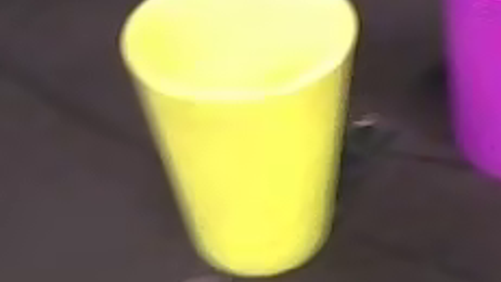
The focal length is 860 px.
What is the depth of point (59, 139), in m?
0.326
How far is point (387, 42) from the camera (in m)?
0.377
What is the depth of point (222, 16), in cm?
26.6
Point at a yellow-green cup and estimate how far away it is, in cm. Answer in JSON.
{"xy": [239, 57], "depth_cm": 27.3}
